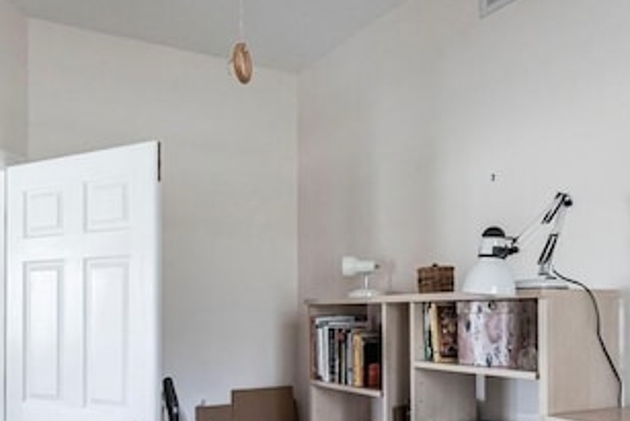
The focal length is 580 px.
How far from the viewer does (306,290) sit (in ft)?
11.0

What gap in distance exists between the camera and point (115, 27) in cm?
295

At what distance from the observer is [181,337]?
9.79 feet

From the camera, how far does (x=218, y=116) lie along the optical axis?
3340 mm

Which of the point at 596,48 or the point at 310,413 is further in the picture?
the point at 310,413

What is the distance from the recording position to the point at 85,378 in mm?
2223

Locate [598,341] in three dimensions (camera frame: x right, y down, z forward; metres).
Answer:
(0.83, 0.41, 1.83)

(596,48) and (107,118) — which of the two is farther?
(107,118)

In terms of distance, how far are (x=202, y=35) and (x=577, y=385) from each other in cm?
237

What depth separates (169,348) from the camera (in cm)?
294

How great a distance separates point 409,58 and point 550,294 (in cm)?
146

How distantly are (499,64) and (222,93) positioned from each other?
1.55 m

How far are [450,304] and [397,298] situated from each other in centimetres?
18

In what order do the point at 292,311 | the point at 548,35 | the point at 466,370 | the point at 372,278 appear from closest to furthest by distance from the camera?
the point at 466,370 < the point at 548,35 < the point at 372,278 < the point at 292,311

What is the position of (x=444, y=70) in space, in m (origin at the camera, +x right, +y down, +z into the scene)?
(0.52, -0.56, 2.66)

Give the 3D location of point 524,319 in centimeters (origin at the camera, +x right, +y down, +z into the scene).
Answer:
(64, 35, 189)

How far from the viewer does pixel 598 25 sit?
6.97 feet

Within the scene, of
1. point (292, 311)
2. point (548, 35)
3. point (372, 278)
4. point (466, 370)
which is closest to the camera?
point (466, 370)

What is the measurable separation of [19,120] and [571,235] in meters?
2.38

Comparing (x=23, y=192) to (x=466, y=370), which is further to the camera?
(x=23, y=192)

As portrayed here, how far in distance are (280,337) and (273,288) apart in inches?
11.5

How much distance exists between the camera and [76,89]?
2.89m

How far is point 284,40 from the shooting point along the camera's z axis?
126 inches
